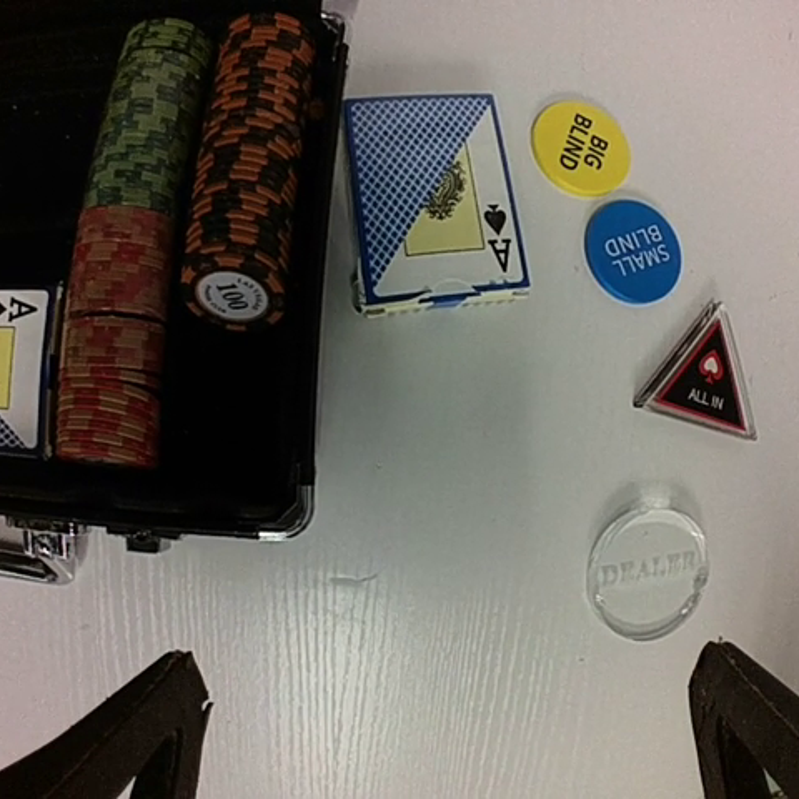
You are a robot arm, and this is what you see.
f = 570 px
> How far must the end effector travel sideways and vertically to aim directly at the yellow disc at pixel (583,147), in mm? No need to be exact.
right 66mm, up 85mm
> how far is the dark triangular button off the gripper centerline, left or right, in mm? No need to be exact.
right 120mm
> distance from fingertips to the blue disc at pixel (631,253), in mm? No need to be exact.
around 214mm
> Would the dark triangular button remain out ahead of the end effector after it moves 110mm forward? Reply YES or NO.
YES
> If the end effector travels 100mm straight along where it's pointed, does it stop short of the yellow disc at pixel (583,147)? Reply YES or NO.
YES
